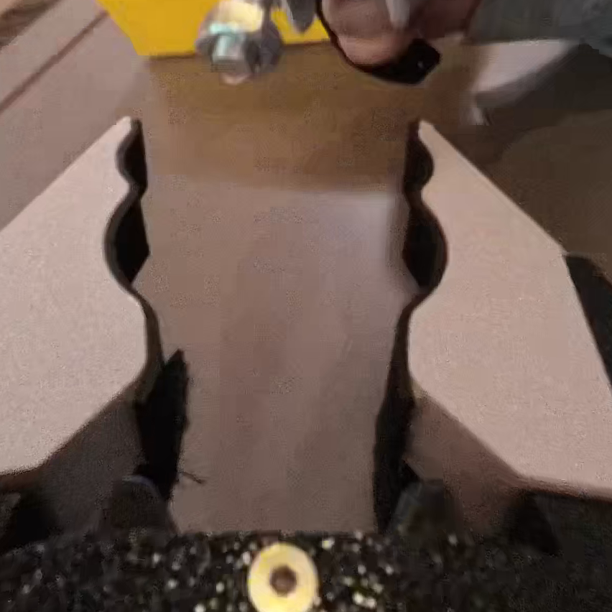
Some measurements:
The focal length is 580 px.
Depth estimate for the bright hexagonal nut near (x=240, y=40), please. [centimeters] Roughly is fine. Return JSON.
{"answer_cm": 11}
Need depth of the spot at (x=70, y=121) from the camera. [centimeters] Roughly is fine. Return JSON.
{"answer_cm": 45}
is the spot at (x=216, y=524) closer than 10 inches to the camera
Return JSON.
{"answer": true}
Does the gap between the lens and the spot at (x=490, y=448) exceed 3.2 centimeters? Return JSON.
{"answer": true}
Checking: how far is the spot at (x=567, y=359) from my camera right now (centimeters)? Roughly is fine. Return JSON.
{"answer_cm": 8}
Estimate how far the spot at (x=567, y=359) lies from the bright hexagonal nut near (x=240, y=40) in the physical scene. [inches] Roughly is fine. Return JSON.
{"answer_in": 3}
